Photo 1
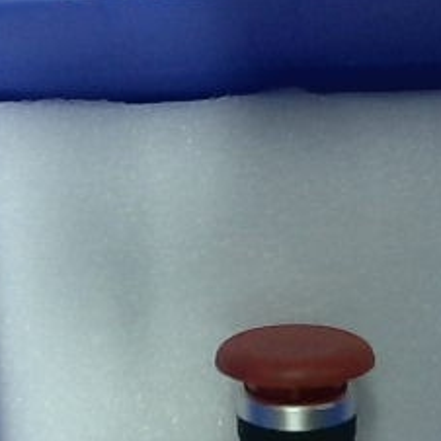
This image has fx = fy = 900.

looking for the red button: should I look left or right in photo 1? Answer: right
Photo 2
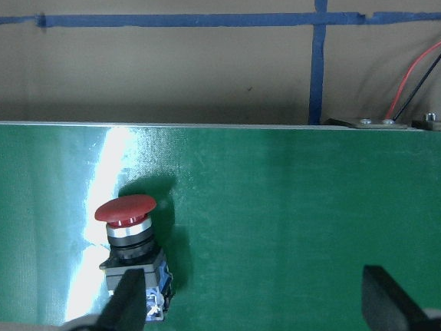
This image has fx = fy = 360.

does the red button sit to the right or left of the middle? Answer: left
